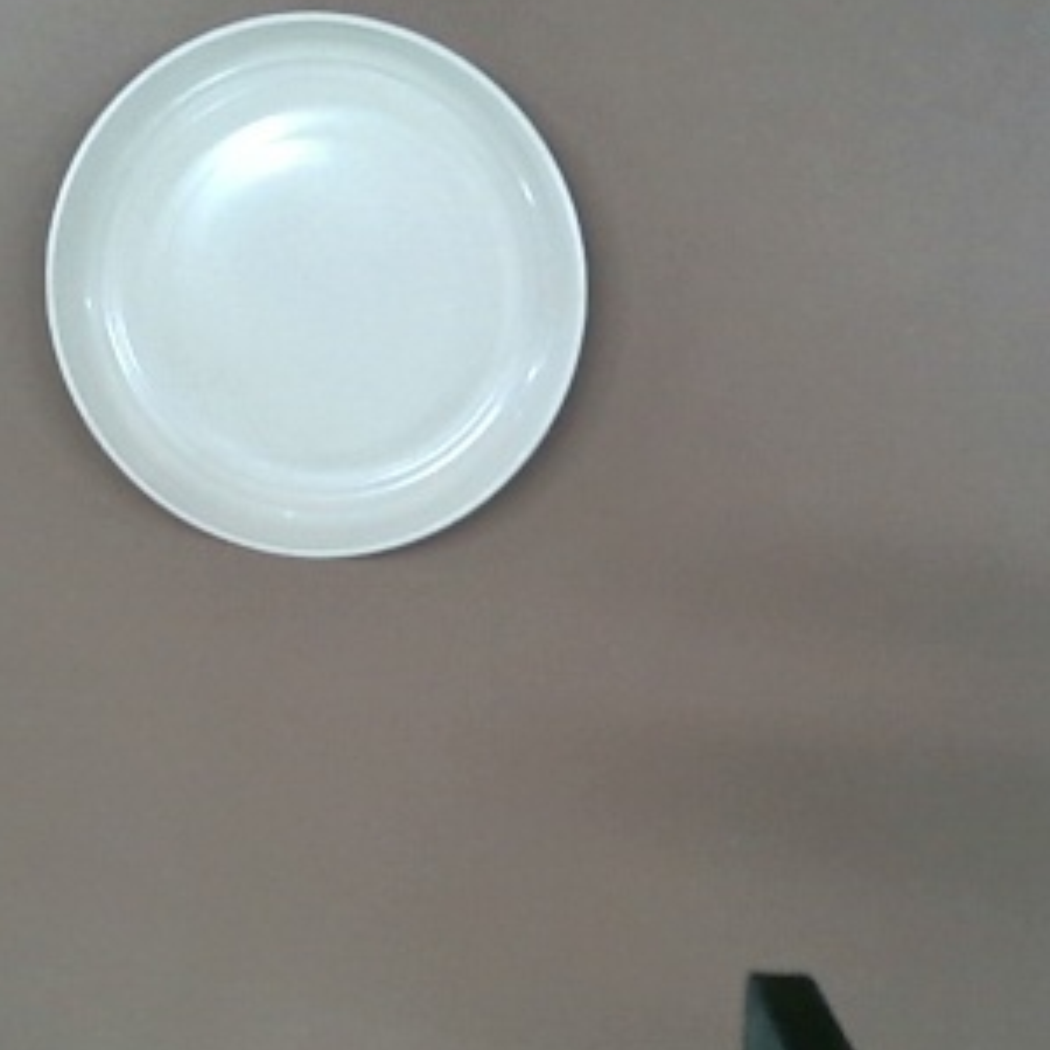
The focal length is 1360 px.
Hey, how wide's the beige plate (cm)? Looks like 19.9 cm.
